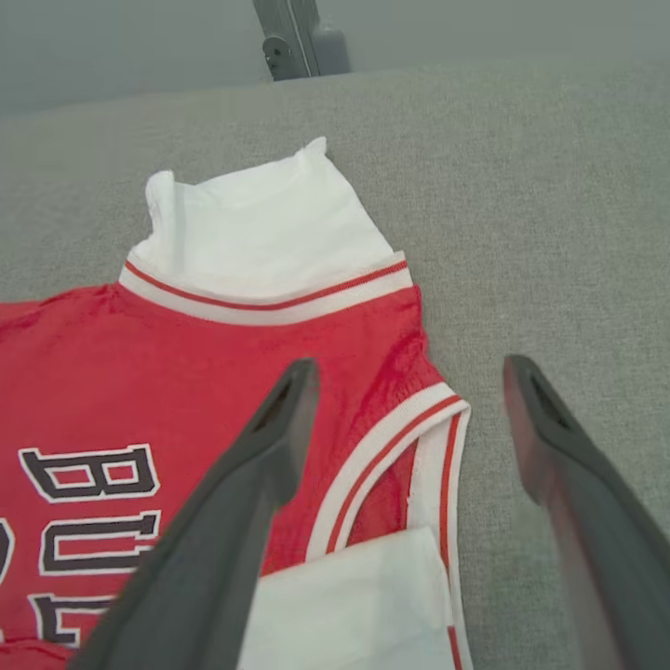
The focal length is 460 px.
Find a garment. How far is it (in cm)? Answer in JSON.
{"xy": [75, 371], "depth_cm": 23.9}
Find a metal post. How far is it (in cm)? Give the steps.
Location: (296, 36)
Edge pixels: (263, 41), (342, 32)
Size in pixels = √((342 − 263)² + (41 − 32)²) = 80 px
Physical size ≈ 10.0 cm
Distance = focal length × physical size / size in pixels = 460 × 10.0 / 80 = 57.5 cm
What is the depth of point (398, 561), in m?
0.182
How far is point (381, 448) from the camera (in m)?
0.204
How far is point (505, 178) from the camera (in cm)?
27.9
